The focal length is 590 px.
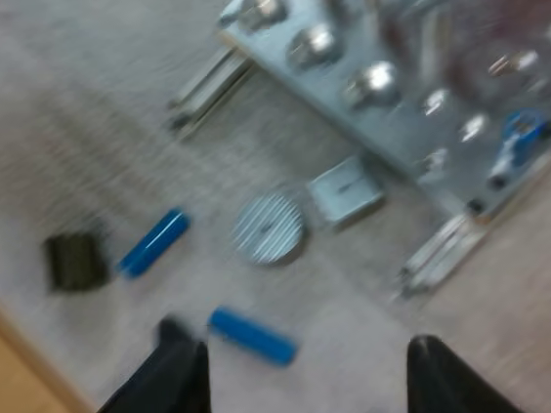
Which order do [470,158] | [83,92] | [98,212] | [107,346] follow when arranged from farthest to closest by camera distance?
1. [83,92]
2. [98,212]
3. [107,346]
4. [470,158]

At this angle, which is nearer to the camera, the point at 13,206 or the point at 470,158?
the point at 470,158

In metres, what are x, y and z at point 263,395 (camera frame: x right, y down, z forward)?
(-0.009, 0.134, 0.419)

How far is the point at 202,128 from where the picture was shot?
0.486 metres

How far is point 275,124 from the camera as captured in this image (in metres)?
0.474

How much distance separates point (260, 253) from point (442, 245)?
12.4 centimetres

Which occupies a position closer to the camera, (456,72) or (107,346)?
(456,72)

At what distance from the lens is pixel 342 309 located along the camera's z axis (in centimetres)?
42.3

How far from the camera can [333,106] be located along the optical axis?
40.5 centimetres

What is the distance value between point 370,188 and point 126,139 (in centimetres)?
21.1

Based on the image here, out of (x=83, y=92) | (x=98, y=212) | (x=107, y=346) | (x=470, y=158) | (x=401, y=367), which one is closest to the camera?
(x=470, y=158)

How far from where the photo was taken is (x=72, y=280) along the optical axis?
43.8cm

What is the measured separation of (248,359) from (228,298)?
47 millimetres

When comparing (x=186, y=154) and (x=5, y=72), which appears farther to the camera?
(x=5, y=72)

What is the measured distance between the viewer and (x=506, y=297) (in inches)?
15.82

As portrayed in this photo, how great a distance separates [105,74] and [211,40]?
98 mm

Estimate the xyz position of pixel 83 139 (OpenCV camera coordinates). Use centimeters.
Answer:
(-16.2, -5.7, 50.7)

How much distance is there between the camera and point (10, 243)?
0.495 metres

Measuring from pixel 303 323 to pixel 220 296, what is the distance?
6.6cm

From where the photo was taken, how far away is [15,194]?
506 mm

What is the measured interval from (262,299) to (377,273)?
0.282 ft

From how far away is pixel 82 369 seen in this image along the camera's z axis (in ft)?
1.489

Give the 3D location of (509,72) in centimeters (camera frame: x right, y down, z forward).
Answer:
(15.0, -8.6, 38.5)
